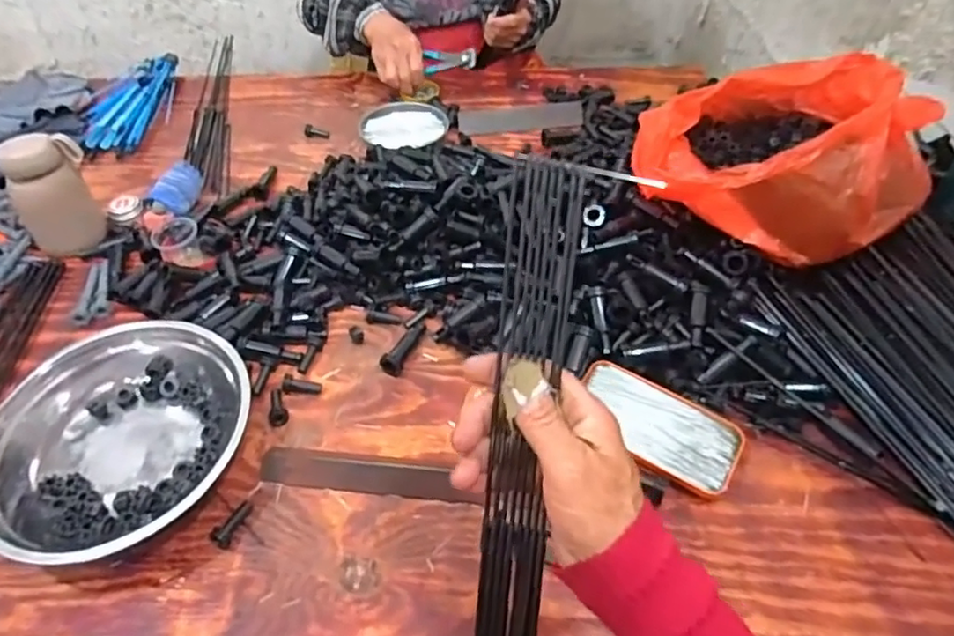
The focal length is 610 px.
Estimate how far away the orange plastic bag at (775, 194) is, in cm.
67.0
